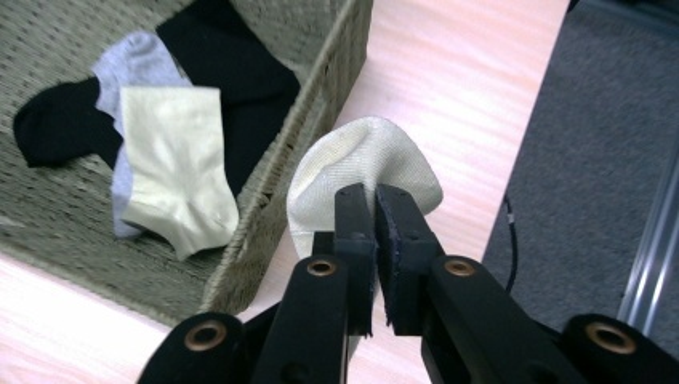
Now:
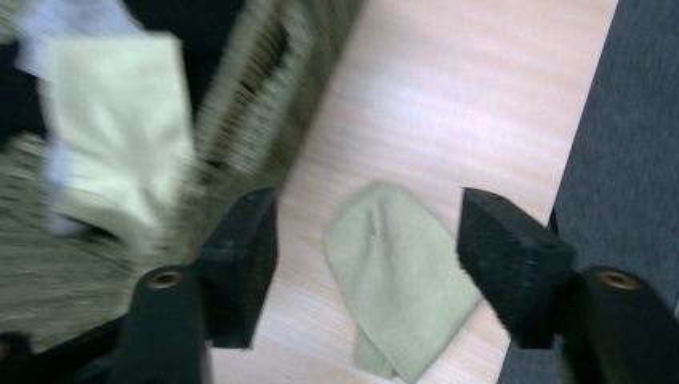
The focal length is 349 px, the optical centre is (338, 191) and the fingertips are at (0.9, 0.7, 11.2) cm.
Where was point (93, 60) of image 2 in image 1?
[154, 103]
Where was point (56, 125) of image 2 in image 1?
[123, 151]
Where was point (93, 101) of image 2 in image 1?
[154, 135]
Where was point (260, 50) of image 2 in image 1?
[297, 122]
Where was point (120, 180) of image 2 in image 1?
[171, 196]
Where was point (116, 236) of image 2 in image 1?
[166, 239]
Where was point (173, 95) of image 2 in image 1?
[214, 133]
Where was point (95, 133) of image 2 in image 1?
[154, 160]
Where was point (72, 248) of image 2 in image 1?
[124, 248]
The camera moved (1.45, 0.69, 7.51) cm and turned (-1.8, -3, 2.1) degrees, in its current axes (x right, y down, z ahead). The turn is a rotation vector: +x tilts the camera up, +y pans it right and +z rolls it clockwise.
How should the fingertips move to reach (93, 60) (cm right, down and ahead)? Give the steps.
Match in image 1: (154, 103)
Lens distortion: small
Without the rotation = (154, 103) rotated by (1.8, 3, -2.1) degrees = (172, 100)
Disparity in x = 172 - 93 = 79 px
Pixels from centre = 172 - 338 = -166 px
Depth = (focal length × move right - pixels from centre × move ahead) / disparity = (349 × 1.45 - (-166) × 7.51) / 79 = (506.05 - (-1246.66)) / 79 = 1752.71 / 79 = 22.2 cm
Right of the camera ≈ -15.8 cm
Down from the camera ≈ -8.5 cm
Offset = (right, down, depth) - fingertips = (-15.8, -8.5, 22.2) - (0.9, 0.7, 11.2) = (-16.7, -9.2, 11.0) cm
Between the fingers? no
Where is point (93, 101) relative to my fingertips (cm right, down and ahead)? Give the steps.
Match in image 1: (154, 135)
Lens distortion: small
Without the rotation = (154, 135) rotated by (1.8, 3, -2.1) degrees = (174, 132)
Disparity in x = 174 - 93 = 81 px
Pixels from centre = 174 - 338 = -164 px
Depth = (focal length × move right - pixels from centre × move ahead) / disparity = (349 × 1.45 - (-164) × 7.51) / 81 = (506.05 - (-1231.64)) / 81 = 1737.69 / 81 = 21.5 cm
Right of the camera ≈ -15.3 cm
Down from the camera ≈ -5.6 cm
Offset = (right, down, depth) - fingertips = (-15.3, -5.6, 21.5) - (0.9, 0.7, 11.2) = (-16.2, -6.3, 10.3) cm
Between the fingers? no
